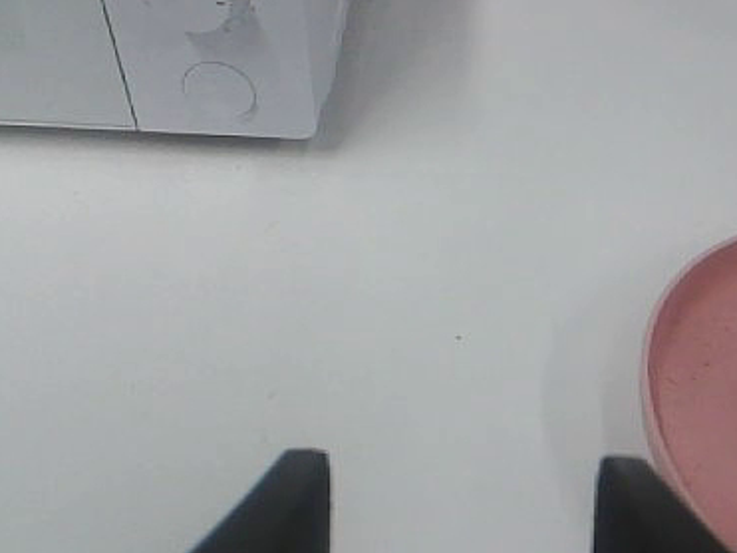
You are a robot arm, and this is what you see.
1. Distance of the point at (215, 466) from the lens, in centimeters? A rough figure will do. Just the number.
39
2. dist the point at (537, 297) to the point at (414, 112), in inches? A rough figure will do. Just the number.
6
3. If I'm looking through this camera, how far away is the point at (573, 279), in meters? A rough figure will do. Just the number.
0.45
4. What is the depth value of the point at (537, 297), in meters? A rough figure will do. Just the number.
0.44
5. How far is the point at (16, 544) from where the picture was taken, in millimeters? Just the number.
373
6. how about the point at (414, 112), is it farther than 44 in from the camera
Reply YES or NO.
NO.
